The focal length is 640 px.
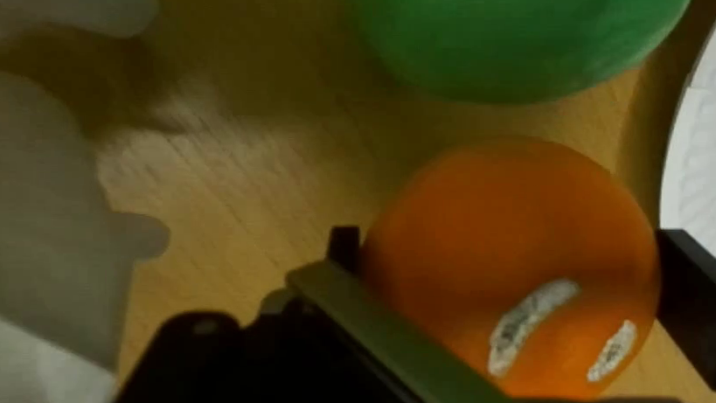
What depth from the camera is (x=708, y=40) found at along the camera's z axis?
19.4 cm

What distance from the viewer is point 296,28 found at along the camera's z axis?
185 millimetres

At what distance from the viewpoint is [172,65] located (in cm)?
18.4

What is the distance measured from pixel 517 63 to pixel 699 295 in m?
0.065

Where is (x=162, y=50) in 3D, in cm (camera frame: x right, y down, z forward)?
(-5.5, -4.3, 18.2)

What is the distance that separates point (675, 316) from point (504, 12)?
0.083m

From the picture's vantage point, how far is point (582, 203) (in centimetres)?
13.1

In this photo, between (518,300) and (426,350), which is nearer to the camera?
(426,350)

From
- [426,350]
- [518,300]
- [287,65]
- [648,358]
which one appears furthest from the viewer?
[648,358]

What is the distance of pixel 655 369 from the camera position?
0.273 metres

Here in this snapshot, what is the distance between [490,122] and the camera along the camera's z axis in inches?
8.16

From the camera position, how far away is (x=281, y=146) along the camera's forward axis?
0.657 ft

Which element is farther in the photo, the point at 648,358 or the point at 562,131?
the point at 648,358

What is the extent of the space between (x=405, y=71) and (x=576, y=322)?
0.069 meters

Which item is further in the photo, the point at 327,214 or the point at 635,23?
the point at 327,214

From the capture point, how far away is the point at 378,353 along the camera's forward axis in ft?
0.314

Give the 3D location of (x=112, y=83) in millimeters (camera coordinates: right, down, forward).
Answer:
(-69, -34, 184)

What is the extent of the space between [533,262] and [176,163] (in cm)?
11.8

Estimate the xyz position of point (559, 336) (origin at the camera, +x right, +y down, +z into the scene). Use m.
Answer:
(0.039, 0.026, 0.125)

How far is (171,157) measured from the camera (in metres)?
0.196

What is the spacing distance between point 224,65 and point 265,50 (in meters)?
0.013

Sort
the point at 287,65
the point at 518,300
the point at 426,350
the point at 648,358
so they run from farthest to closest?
1. the point at 648,358
2. the point at 287,65
3. the point at 518,300
4. the point at 426,350

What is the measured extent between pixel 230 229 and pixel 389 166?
5.5cm
